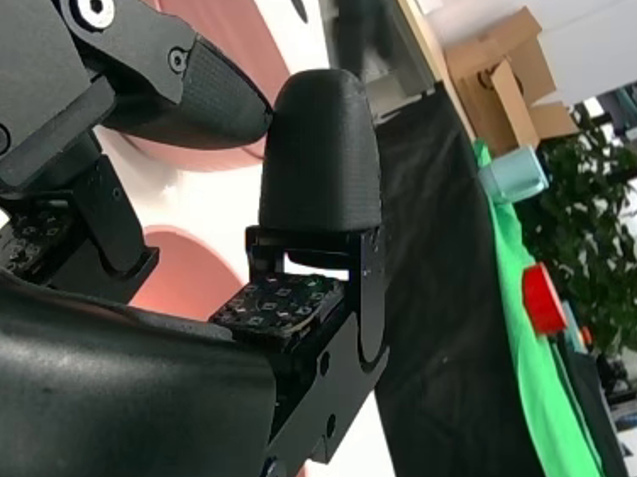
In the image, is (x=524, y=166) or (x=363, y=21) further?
(x=524, y=166)

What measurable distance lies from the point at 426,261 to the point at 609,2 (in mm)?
1581

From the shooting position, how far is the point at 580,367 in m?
1.201

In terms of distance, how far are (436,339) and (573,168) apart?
3053mm

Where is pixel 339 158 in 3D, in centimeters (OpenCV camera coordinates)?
(0.4, -1.5, 12.2)

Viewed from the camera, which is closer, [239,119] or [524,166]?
[239,119]

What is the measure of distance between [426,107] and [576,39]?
134.3cm

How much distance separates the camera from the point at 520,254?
3.353 feet

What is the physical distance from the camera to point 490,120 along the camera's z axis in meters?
2.025

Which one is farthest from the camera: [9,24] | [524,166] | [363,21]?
[524,166]

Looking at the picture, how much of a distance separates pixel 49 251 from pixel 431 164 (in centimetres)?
99.5

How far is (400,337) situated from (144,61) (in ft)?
2.884

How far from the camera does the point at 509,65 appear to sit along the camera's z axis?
6.728 feet

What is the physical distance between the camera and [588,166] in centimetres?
365.6

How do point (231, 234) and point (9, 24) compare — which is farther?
point (231, 234)

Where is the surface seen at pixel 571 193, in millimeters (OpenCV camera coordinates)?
(1373, -247, 3680)

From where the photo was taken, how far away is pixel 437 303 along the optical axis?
3.100ft

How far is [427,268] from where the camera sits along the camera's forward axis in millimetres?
980

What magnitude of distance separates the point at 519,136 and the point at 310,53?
1347mm

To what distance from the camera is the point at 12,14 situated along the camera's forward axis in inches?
2.87

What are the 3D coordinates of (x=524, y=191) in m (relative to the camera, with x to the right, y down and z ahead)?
(0.322, -0.074, 1.061)

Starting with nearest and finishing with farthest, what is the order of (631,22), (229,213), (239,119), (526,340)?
(239,119) < (229,213) < (526,340) < (631,22)

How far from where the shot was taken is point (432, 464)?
2.752 ft
